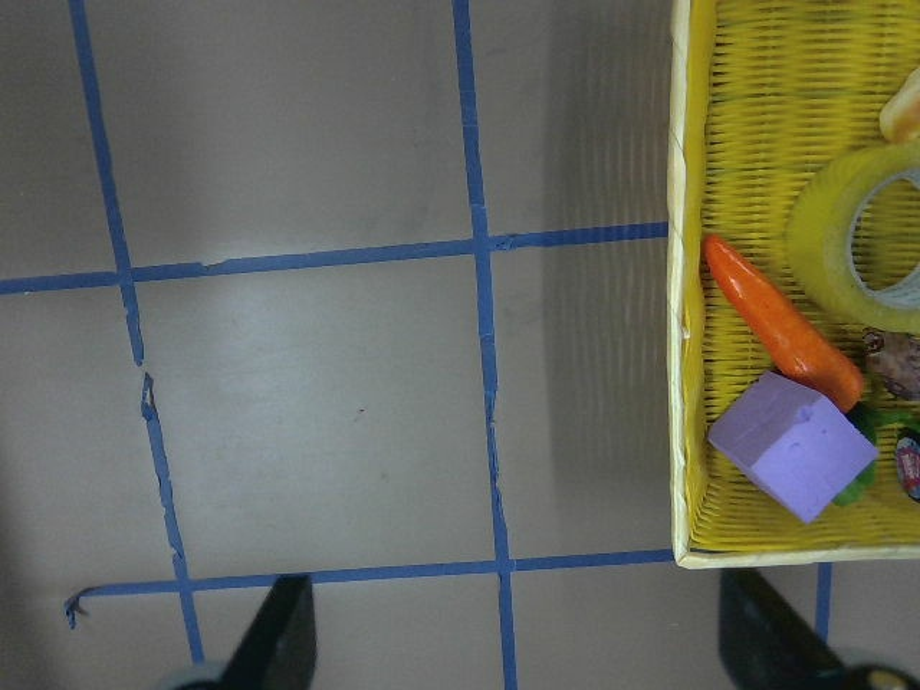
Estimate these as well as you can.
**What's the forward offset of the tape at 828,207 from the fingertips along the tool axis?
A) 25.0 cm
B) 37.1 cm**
A

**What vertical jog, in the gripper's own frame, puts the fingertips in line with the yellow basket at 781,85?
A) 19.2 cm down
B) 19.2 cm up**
B

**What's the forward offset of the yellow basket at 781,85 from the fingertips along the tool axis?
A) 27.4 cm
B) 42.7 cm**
A

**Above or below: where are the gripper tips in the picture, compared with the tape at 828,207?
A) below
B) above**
A

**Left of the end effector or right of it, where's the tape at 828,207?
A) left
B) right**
B

